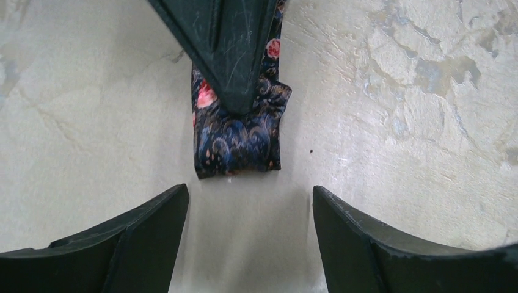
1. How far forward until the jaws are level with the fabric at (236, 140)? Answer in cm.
~1.2 centimeters.
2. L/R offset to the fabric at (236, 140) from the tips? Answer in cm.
Left 0.6 centimeters.
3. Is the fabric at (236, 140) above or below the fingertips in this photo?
Above.
